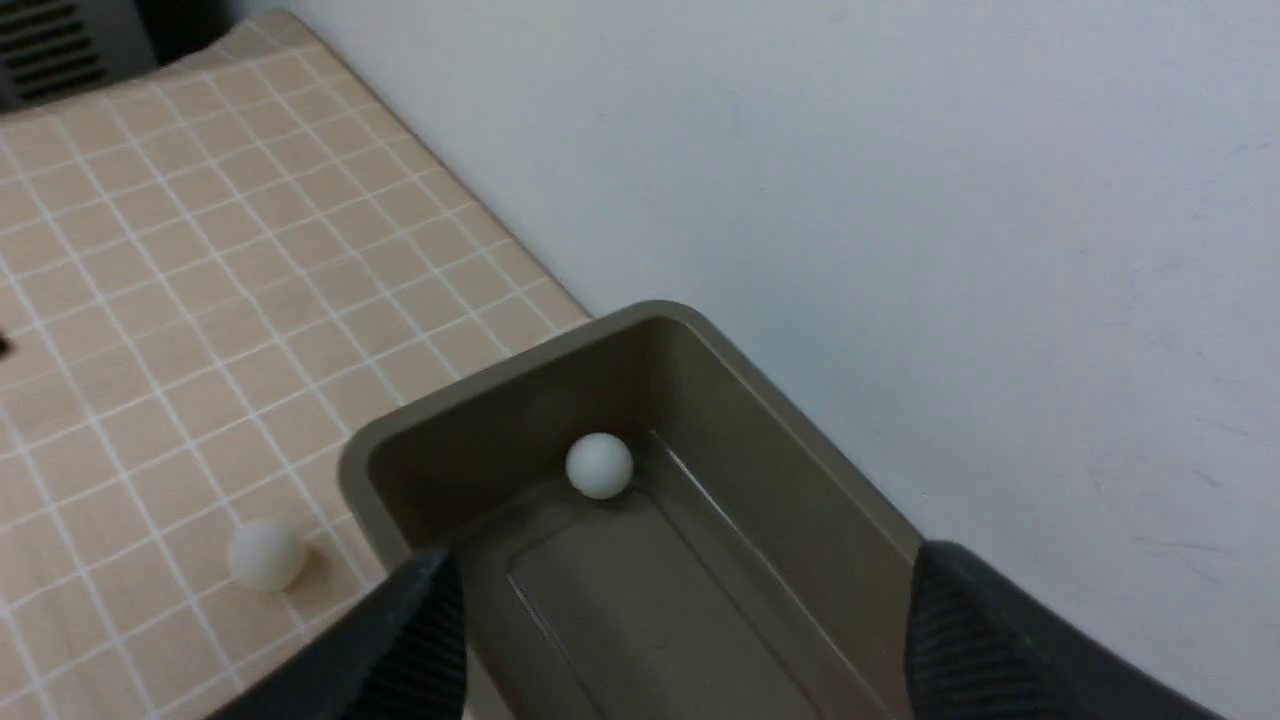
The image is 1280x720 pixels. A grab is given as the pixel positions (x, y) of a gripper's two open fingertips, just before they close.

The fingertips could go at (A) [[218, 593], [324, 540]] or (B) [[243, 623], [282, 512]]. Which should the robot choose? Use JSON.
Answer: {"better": "B", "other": "blocked"}

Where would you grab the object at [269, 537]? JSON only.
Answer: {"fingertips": [[237, 619], [303, 516]]}

